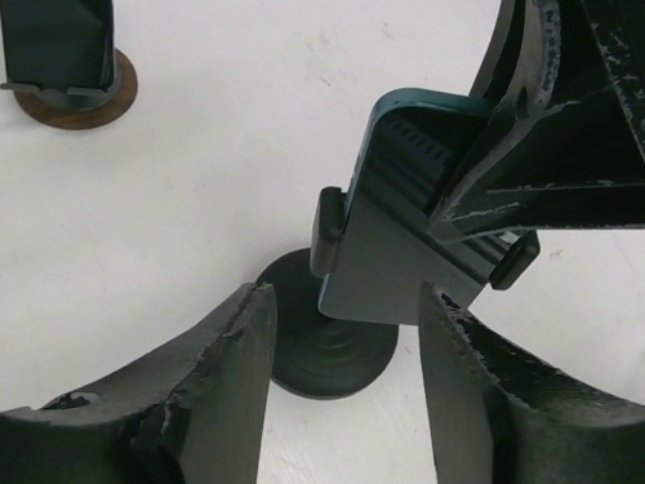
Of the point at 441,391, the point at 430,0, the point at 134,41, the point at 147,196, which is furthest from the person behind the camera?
the point at 430,0

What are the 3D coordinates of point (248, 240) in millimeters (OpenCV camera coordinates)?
(-56, -1, 433)

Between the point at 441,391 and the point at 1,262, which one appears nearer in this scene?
the point at 441,391

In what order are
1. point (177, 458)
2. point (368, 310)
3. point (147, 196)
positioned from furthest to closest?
point (147, 196)
point (368, 310)
point (177, 458)

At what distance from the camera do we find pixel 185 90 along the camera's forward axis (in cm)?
48.2

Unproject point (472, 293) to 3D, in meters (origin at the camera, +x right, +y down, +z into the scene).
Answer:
(0.069, 0.024, 0.255)

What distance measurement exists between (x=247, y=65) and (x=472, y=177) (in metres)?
0.39

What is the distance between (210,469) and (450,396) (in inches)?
1.62

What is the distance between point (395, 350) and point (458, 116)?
0.912ft

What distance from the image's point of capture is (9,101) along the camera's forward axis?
1.454ft

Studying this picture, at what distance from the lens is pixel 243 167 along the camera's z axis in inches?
18.12

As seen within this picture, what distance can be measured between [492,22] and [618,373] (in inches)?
15.56

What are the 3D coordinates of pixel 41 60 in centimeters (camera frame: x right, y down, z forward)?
(-19.4, -12.6, 39.2)

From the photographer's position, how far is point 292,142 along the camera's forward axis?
48.2 cm

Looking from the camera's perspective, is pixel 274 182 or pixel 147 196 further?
pixel 274 182

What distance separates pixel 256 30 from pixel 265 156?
0.15 m

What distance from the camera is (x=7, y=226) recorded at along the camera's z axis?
39.9 centimetres

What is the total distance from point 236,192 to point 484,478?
394 mm

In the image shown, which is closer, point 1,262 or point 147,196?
point 1,262

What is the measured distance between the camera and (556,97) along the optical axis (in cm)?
13.4

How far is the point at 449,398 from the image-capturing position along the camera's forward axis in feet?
0.32

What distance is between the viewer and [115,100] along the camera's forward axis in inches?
18.01

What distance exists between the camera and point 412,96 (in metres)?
0.16
